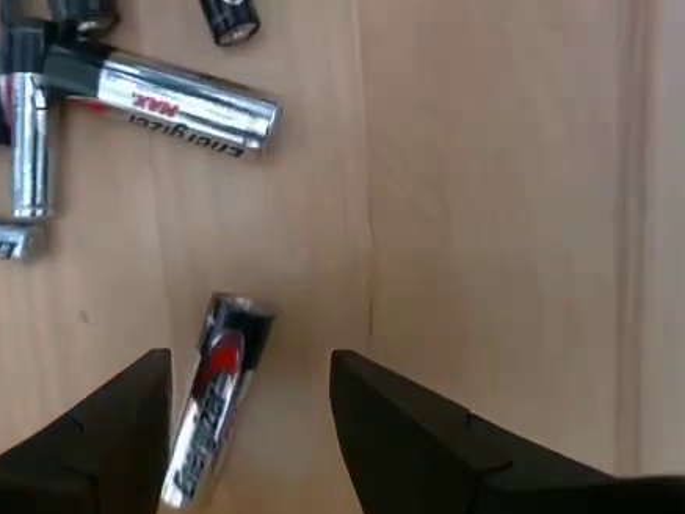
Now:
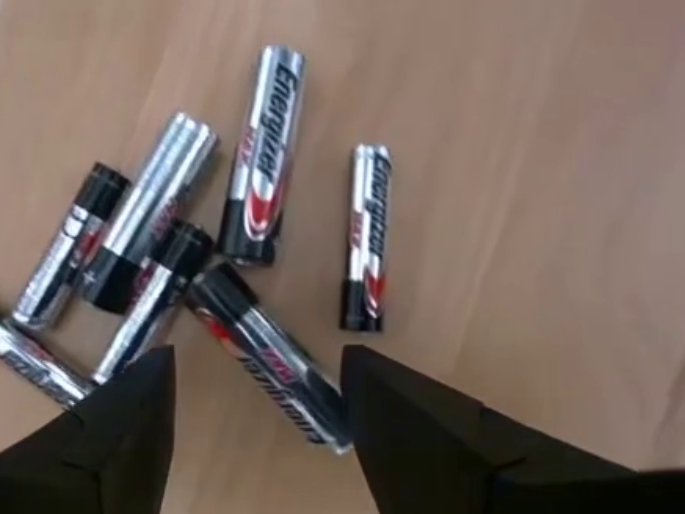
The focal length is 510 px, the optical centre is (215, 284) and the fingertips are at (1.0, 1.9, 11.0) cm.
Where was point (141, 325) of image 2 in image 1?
[30, 140]
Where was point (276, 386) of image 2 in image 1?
[170, 124]
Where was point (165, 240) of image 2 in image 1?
[8, 46]
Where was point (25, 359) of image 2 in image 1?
out of view
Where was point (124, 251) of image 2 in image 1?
out of view
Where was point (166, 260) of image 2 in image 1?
[19, 65]
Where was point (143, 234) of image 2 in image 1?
out of view
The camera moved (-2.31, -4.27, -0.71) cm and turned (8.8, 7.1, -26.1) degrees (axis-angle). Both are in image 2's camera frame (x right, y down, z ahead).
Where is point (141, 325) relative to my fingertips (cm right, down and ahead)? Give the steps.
Same point in image 1: (30, 140)
Lens distortion: small
Corrected for the turn = (30, 140) rotated by (-8.8, -7.1, 26.1) degrees = (34, 135)
Parallax in y = 135 - 325 = -190 px
Pixels from centre = 135 - 284 = -149 px
Depth = (focal length × move down - pixels from centre × move ahead) / parallax = (510 × (-4.27) - (-149) × (-0.71)) / (-190) = (-2177.7 - 105.79) / (-190) = -2283.49 / (-190) = 12.0 cm
Right of the camera = (x - centre x) × depth / focal length = (141 - 215) × 12.0 / 510 = -1.7 cm
Down from the camera = (y - centre y) × depth / focal length = (325 - 284) × 12.0 / 510 = 1.0 cm
From the fingertips = (right, down, depth) - fingertips = (-1.7, 1.0, 12.0) - (1.0, 1.9, 11.0) = (-2.7, -0.9, 1.0) cm
Would closing now pinch that exact spot? maybe
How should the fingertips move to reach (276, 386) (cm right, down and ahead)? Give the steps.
Same point in image 1: (170, 124)
Lens distortion: small
Corrected for the turn = (170, 124) rotated by (-8.8, -7.1, 26.1) degrees = (167, 186)
Parallax in y = 186 - 386 = -200 px
Pixels from centre = 186 - 284 = -98 px
Depth = (focal length × move down - pixels from centre × move ahead) / parallax = (510 × (-4.27) - (-98) × (-0.71)) / (-200) = (-2177.7 - 69.58) / (-200) = -2247.28 / (-200) = 11.2 cm
Right of the camera = (x - centre x) × depth / focal length = (276 - 215) × 11.2 / 510 = 1.3 cm
Down from the camera = (y - centre y) × depth / focal length = (386 - 284) × 11.2 / 510 = 2.2 cm
From the fingertips = (right, down, depth) - fingertips = (1.3, 2.2, 11.2) - (1.0, 1.9, 11.0) = (0.3, 0.3, 0.2) cm
Would closing now pinch that exact spot? yes
